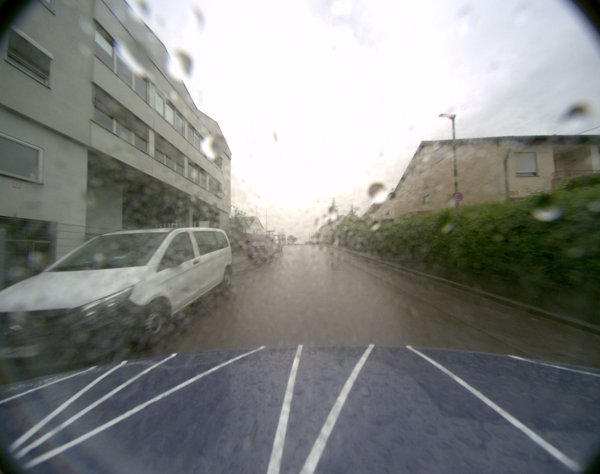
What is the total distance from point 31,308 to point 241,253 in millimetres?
19118

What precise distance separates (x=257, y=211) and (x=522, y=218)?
4637 centimetres

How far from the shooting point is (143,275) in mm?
3231

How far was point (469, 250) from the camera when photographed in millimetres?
7592

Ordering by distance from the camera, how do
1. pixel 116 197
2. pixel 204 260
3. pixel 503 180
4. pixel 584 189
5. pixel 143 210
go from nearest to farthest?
pixel 204 260, pixel 584 189, pixel 503 180, pixel 116 197, pixel 143 210

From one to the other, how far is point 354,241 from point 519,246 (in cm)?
2002

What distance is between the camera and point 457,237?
7899 millimetres

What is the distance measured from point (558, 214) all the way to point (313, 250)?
1932 cm

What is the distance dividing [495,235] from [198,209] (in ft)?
88.9

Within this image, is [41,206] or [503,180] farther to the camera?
[503,180]

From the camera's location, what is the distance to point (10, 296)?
2.84 metres

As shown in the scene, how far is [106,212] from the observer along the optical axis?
1460cm

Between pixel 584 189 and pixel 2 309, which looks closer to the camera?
pixel 2 309

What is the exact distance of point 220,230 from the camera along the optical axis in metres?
26.7

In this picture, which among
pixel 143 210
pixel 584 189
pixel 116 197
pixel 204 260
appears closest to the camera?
pixel 204 260

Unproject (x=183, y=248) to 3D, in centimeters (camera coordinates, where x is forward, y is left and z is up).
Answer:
(443, 248, -18)

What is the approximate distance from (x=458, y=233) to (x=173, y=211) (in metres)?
29.1

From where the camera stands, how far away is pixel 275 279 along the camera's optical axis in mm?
8409

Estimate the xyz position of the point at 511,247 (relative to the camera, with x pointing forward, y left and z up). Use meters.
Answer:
(5.98, -5.97, -0.22)

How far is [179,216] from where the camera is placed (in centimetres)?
3022

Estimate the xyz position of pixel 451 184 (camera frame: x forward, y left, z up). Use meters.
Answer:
(14.47, -10.29, 3.76)

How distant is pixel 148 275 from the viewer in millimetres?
3289

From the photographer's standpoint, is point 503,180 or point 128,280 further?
point 503,180
